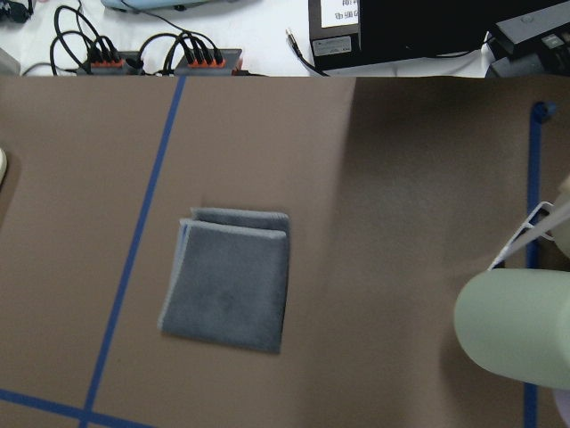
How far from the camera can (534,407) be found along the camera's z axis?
335 mm

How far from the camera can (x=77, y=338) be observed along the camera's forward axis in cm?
43.6

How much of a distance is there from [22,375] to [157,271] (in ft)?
0.589

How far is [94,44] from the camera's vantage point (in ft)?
2.074

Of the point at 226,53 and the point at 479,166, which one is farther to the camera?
the point at 226,53

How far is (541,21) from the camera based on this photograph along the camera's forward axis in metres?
0.415

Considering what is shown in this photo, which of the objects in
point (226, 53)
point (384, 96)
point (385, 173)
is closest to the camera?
point (385, 173)

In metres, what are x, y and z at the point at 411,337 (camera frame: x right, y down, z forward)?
(0.113, 0.112, 0.370)

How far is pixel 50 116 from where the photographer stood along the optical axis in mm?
542

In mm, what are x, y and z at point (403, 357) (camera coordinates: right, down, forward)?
(104, 128, 366)

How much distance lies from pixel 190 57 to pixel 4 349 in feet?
1.459

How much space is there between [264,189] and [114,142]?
0.208 metres

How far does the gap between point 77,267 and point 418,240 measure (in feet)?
1.212

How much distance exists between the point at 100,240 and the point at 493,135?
1.430ft

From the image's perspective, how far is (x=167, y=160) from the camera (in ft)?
1.581

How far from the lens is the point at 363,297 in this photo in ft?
1.275

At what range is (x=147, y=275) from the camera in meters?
0.441

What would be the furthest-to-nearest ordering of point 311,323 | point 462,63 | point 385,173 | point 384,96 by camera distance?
1. point 462,63
2. point 384,96
3. point 385,173
4. point 311,323

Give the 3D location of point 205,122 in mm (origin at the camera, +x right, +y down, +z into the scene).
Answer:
(-96, -107, 487)

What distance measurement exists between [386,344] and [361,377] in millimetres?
37

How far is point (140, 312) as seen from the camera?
1.410 ft

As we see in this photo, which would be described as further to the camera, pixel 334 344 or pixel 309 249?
pixel 309 249
